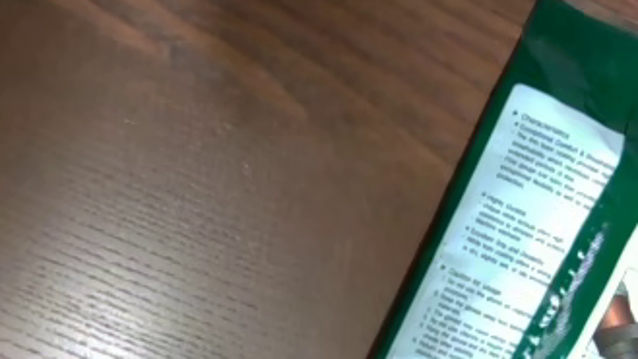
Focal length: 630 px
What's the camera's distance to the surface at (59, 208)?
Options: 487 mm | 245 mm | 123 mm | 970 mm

245 mm

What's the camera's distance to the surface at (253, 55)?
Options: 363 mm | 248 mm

248 mm

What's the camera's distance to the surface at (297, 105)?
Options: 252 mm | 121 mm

252 mm

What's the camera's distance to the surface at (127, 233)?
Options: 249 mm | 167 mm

249 mm

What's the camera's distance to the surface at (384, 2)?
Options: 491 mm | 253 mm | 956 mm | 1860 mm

253 mm

